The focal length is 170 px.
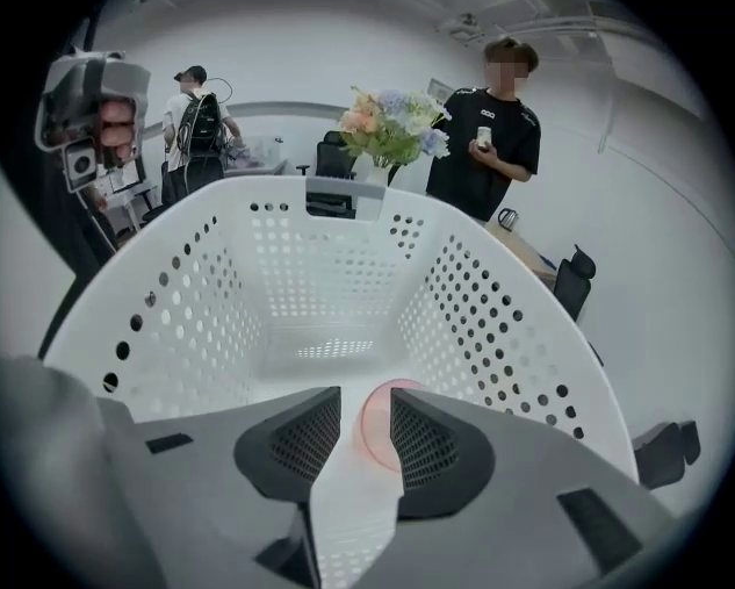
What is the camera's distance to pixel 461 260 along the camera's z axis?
6.77 inches

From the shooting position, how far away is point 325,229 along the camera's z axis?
18.2cm

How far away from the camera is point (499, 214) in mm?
1654

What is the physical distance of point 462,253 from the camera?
17.0cm

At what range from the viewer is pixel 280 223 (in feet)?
0.55

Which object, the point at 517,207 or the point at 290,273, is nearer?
the point at 290,273

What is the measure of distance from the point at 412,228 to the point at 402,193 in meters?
0.04

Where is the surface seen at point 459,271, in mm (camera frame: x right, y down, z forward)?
(98, -25, 175)

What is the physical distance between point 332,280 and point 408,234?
112mm

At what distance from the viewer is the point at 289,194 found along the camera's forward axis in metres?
0.15

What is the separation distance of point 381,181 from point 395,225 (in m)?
0.29

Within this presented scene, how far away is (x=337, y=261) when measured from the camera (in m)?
0.21

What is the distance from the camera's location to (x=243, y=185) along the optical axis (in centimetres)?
13.3

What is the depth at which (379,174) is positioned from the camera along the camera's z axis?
1.268 feet

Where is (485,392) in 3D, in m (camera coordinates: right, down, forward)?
(0.110, 0.089, 0.132)

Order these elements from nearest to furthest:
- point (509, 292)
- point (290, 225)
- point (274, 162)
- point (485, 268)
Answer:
point (509, 292), point (485, 268), point (290, 225), point (274, 162)

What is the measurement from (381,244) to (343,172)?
2.28 m

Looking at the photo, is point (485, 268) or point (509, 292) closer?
point (509, 292)

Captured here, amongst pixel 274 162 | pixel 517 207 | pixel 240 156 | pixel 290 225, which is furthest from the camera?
pixel 517 207

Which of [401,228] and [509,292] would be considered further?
[401,228]

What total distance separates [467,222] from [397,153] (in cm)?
27.9

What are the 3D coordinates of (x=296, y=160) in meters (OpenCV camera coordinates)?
(-0.916, -1.766, 1.907)
